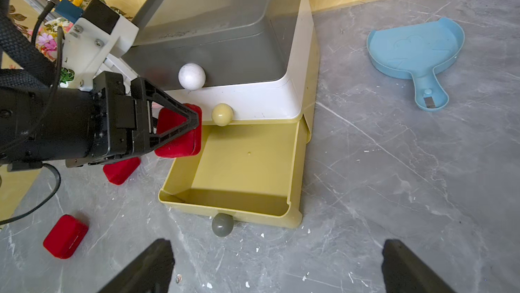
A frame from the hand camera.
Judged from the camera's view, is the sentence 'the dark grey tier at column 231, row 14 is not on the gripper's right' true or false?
true
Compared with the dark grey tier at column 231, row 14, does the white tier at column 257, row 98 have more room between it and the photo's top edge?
yes
